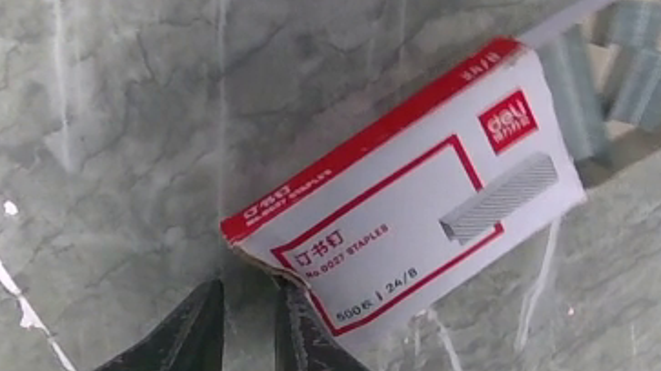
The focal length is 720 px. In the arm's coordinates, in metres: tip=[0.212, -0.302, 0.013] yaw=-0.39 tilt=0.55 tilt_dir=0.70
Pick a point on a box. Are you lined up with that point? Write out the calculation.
Box: pixel (416, 211)
Going straight down, the gripper lands at: (241, 288)
Gap right in the picture: about 0.033 m
Gap up in the picture: about 0.020 m
Picture right, in the arm's axes = (cos(yaw), sin(yaw)) = (cos(-0.39), sin(-0.39)) = (0.925, -0.380)
Picture up, in the arm's axes = (-sin(yaw), cos(yaw)) = (0.380, 0.925)
Move = gap right * picture right + gap up * picture up = 0.033 * (0.925, -0.380) + 0.020 * (0.380, 0.925) = (0.038, 0.006) m
New position = tip + move = (0.212, -0.302) + (0.038, 0.006) = (0.250, -0.296) m
Distance to move = sqrt(0.038^2 + 0.006^2) = 0.038 m
Lined up (within 0.02 m)? 0.038 >= 0.02, so no
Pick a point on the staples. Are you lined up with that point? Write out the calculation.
Staples: pixel (574, 97)
Going straight down, the gripper lands at: (241, 288)
Gap right in the picture: about 0.071 m
Gap up in the picture: about 0.039 m
Picture right, in the arm's axes = (cos(yaw), sin(yaw)) = (cos(-0.39), sin(-0.39)) = (0.925, -0.380)
Picture up, in the arm's axes = (-sin(yaw), cos(yaw)) = (0.380, 0.925)
Move = gap right * picture right + gap up * picture up = 0.071 * (0.925, -0.380) + 0.039 * (0.380, 0.925) = (0.080, 0.009) m
New position = tip + move = (0.212, -0.302) + (0.080, 0.009) = (0.292, -0.293) m
Distance to move = sqrt(0.080^2 + 0.009^2) = 0.081 m
Lined up (within 0.02 m)? 0.081 >= 0.02, so no
